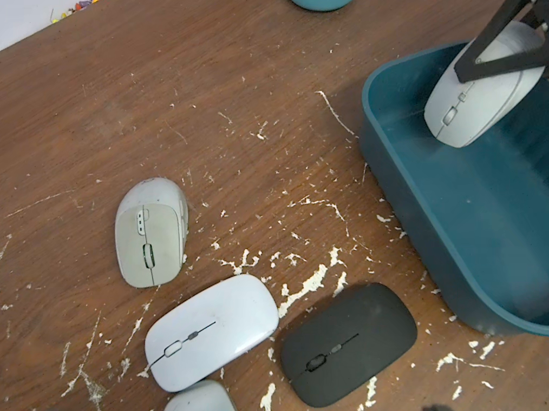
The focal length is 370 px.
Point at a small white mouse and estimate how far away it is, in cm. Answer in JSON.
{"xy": [154, 206], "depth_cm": 32.0}
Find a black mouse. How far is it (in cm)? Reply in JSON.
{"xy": [356, 337], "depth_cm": 27.7}
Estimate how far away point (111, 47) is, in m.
0.47
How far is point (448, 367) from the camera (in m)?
0.28
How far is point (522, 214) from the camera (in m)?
0.33
